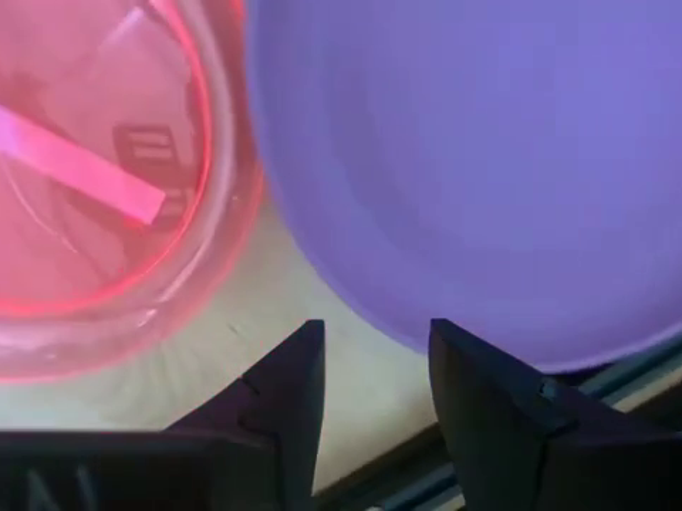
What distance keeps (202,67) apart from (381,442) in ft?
0.529

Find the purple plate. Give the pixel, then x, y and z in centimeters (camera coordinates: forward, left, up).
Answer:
(515, 156), at (15.7, -5.9, 3.3)

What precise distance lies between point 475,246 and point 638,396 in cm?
10.8

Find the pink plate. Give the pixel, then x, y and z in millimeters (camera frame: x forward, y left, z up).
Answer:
(30, 185), at (136, 94, 21)

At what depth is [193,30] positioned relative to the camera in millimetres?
127

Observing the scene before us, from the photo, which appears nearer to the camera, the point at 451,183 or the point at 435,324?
the point at 435,324

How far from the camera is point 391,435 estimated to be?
198 mm

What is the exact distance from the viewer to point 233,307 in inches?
6.35

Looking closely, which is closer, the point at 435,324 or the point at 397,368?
the point at 435,324

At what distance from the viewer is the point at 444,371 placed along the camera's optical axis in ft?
0.307

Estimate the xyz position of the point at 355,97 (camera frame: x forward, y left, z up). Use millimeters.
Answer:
(139, -4, 48)

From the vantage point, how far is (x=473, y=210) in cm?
16.0

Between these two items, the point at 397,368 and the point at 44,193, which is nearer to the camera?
the point at 44,193

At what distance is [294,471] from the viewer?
0.069 m

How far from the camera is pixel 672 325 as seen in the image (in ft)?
0.588

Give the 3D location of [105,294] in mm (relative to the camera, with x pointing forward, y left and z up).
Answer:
(152, 79, -13)

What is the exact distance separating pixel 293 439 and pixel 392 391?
13.0 centimetres

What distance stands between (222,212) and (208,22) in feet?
0.181

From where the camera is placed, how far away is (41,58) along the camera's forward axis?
0.410 ft
